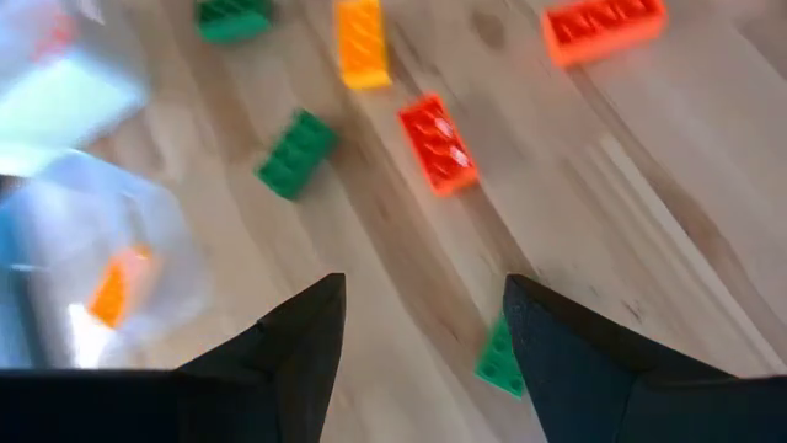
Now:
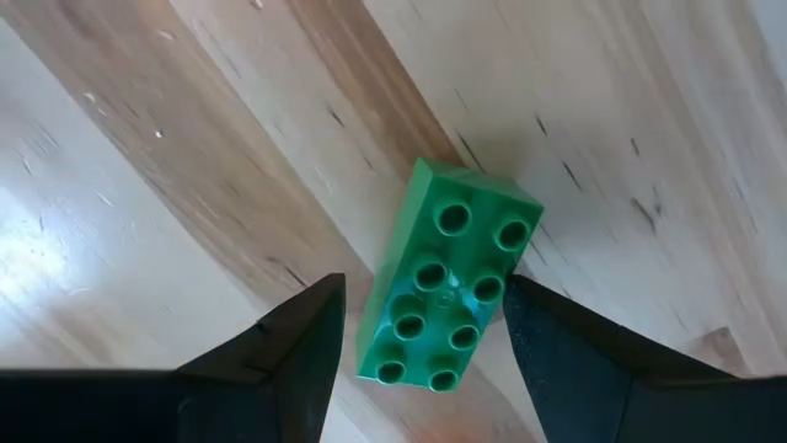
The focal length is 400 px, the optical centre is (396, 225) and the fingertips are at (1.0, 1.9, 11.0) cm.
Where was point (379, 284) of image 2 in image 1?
[491, 335]
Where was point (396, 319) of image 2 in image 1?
[495, 344]
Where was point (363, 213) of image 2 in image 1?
[486, 295]
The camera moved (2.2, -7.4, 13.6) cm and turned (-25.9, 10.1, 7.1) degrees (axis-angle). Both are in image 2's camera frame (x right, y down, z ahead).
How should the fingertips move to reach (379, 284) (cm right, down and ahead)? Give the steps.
Same point in image 1: (491, 335)
Lens distortion: small
With the camera's turn undone = (491, 335) rotated by (25.9, -10.1, -7.1) degrees = (418, 142)
Parallax in y = 142 − 284 = -142 px
Pixels from centre = 142 − 225 = -83 px
Depth = (focal length × move down − pixels from centre × move ahead) / parallax = (400 × (-7.4) − (-83) × 13.6) / (-142) = (-2960 − (-1128.8)) / (-142) = -1831.2 / (-142) = 12.9 cm
Right of the camera = (x − centre x) × depth / focal length = (379 − 396) × 12.9 / 400 = -0.5 cm
Down from the camera = (y − centre y) × depth / focal length = (284 − 225) × 12.9 / 400 = 1.9 cm
From the fingertips = (right, down, depth) − fingertips = (-0.5, 1.9, 12.9) − (1.0, 1.9, 11.0) = (-1.5, 0.0, 1.9) cm
Between the fingers? no
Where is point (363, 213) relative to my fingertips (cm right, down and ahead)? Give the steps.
Same point in image 1: (486, 295)
Lens distortion: small
With the camera's turn undone = (486, 295) rotated by (25.9, -10.1, -7.1) degrees = (411, 103)
Parallax in y = 103 − 213 = -110 px
Pixels from centre = 103 − 225 = -122 px
Depth = (focal length × move down − pixels from centre × move ahead) / parallax = (400 × (-7.4) − (-122) × 13.6) / (-110) = (-2960 − (-1659.2)) / (-110) = -1300.8 / (-110) = 11.8 cm
Right of the camera = (x − centre x) × depth / focal length = (363 − 396) × 11.8 / 400 = -1.0 cm
Down from the camera = (y − centre y) × depth / focal length = (213 − 225) × 11.8 / 400 = -0.4 cm
From the fingertips = (right, down, depth) − fingertips = (-1.0, -0.4, 11.8) − (1.0, 1.9, 11.0) = (-2.0, -2.3, 0.8) cm
Between the fingers? no
